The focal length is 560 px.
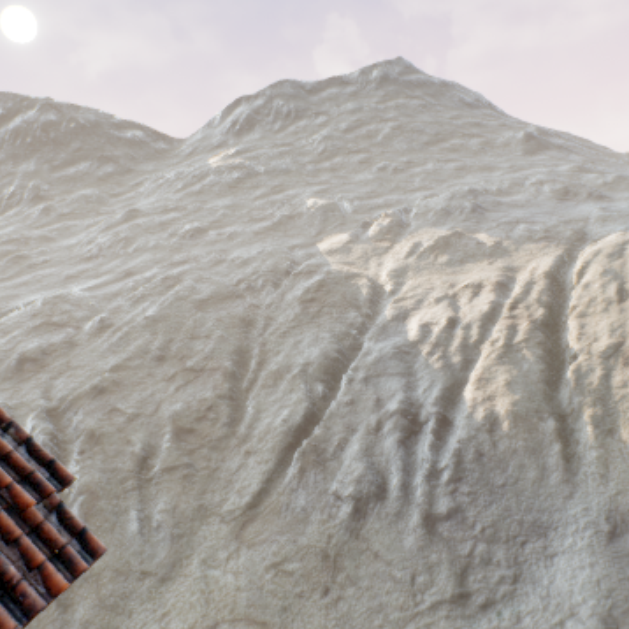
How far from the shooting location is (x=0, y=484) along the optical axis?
135 inches

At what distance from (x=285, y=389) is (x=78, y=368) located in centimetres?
1331

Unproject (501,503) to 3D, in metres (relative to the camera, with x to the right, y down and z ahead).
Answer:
(6.98, 7.07, 21.73)

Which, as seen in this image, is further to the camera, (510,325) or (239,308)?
(239,308)

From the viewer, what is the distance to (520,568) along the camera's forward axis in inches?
771

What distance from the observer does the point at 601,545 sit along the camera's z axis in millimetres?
19506

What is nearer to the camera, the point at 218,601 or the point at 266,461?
the point at 218,601

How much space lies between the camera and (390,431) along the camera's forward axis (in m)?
25.4

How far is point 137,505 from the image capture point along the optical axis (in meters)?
23.7

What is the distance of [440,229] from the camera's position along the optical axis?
48572mm

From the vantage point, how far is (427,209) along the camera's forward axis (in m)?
52.8

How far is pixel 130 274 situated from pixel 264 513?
31.4 meters

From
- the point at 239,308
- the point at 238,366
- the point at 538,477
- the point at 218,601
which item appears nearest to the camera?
the point at 218,601

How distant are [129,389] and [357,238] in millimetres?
26350

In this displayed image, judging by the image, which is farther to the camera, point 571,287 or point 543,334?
point 571,287

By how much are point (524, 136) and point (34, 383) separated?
236 ft

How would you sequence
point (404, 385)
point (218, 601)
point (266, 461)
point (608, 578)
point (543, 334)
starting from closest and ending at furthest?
point (608, 578)
point (218, 601)
point (266, 461)
point (404, 385)
point (543, 334)

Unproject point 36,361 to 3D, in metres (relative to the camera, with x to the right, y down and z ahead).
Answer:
(-17.41, 2.87, 34.32)

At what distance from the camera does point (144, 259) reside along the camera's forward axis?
5236 cm

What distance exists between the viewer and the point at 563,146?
79.1 meters

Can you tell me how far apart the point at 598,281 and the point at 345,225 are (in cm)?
2681

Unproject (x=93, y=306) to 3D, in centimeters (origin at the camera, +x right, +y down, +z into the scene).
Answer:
(-1674, -64, 4173)

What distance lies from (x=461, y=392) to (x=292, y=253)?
24786 mm
